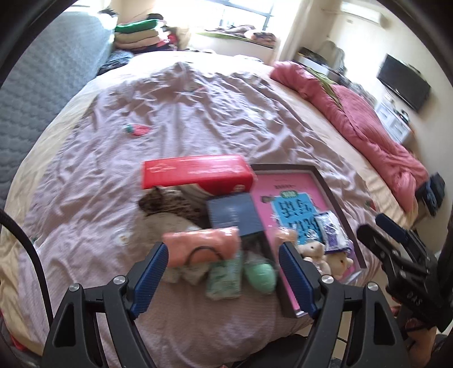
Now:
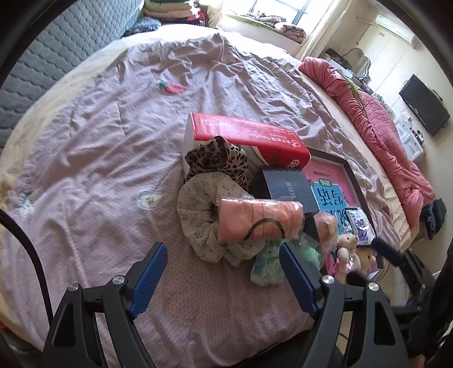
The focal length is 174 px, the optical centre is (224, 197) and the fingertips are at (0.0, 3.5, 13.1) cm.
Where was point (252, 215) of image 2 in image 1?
[189, 245]
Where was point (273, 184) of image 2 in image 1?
[216, 213]
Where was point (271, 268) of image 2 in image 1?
[219, 285]
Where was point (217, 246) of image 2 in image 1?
[172, 270]
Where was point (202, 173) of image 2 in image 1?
[151, 215]
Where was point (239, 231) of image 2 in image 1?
[180, 259]
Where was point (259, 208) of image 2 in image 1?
[194, 238]
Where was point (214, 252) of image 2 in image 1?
[169, 275]
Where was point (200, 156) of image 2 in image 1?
[146, 202]
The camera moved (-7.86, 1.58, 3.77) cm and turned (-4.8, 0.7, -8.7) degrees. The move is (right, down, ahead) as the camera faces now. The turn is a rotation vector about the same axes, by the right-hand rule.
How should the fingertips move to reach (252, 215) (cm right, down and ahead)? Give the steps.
Match in image 1: (189, 245)
Lens distortion: small
Without the rotation = (189, 245) rotated by (4.8, -0.7, 8.7) degrees = (182, 224)
Parallax in x = 182 - 252 = -70 px
Pixels from centre = 182 - 224 = -42 px
Depth = (focal length × move right - pixels from centre × move ahead) / parallax = (174 × (-7.86) - (-42) × 3.77) / (-70) = (-1367.64 - (-158.34)) / (-70) = -1209.3 / (-70) = 17.3 cm
Right of the camera = (x - centre x) × depth / focal length = (252 - 224) × 17.3 / 174 = 2.8 cm
Down from the camera = (y - centre y) × depth / focal length = (215 - 197) × 17.3 / 174 = 1.8 cm
Offset = (right, down, depth) - fingertips = (2.8, 1.8, 17.3) - (0.0, 3.5, 13.1) = (2.8, -1.7, 4.2) cm
Between the fingers? no
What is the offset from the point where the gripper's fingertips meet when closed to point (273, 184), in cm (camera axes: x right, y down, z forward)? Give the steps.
Match in image 1: (216, 213)
Lens distortion: small
Without the rotation = (216, 213) rotated by (4.8, -0.7, 8.7) degrees = (213, 197)
Parallax in x = 213 - 273 = -60 px
Pixels from centre = 213 - 224 = -11 px
Depth = (focal length × move right - pixels from centre × move ahead) / parallax = (174 × (-7.86) - (-11) × 3.77) / (-60) = (-1367.64 - (-41.47)) / (-60) = -1326.17 / (-60) = 22.1 cm
Right of the camera ≈ 6.4 cm
Down from the camera ≈ -1.8 cm
Offset = (right, down, depth) - fingertips = (6.4, -1.8, 22.1) - (0.0, 3.5, 13.1) = (6.4, -5.3, 9.0) cm
Between the fingers? no
